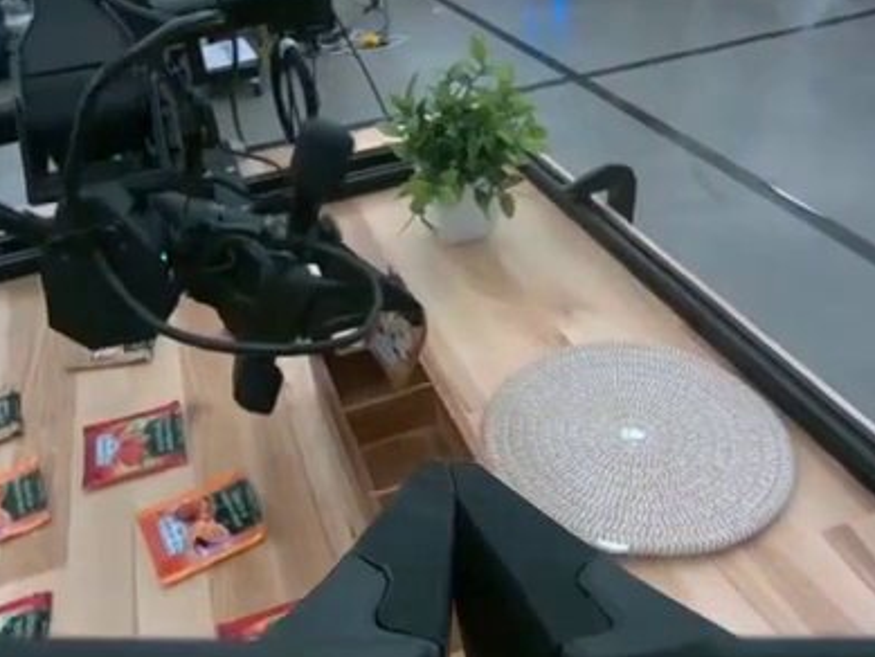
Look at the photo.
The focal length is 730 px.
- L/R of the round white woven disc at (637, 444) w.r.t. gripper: Right.
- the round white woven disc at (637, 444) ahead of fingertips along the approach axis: 13.3in.
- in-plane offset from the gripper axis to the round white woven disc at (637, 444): 6.4in to the right and 6.5in down.
